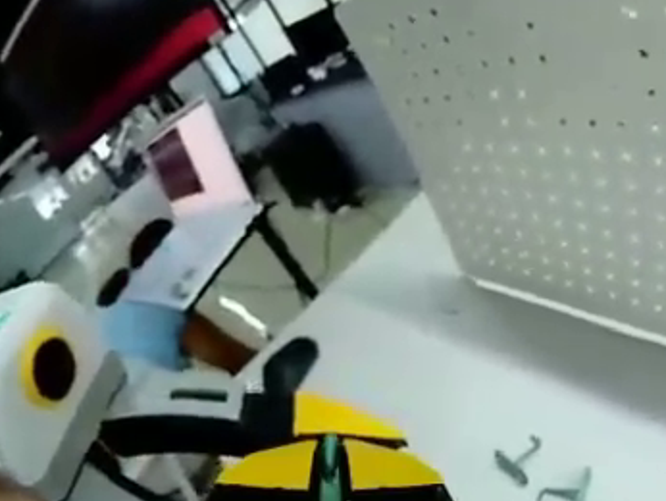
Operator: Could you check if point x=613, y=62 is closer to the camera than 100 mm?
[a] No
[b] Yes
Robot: [a] No
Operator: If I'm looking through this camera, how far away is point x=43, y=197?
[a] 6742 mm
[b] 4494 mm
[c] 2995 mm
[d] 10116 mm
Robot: [b] 4494 mm
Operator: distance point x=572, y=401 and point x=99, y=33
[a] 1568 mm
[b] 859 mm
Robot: [b] 859 mm
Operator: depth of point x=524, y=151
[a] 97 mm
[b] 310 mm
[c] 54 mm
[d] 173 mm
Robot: [b] 310 mm
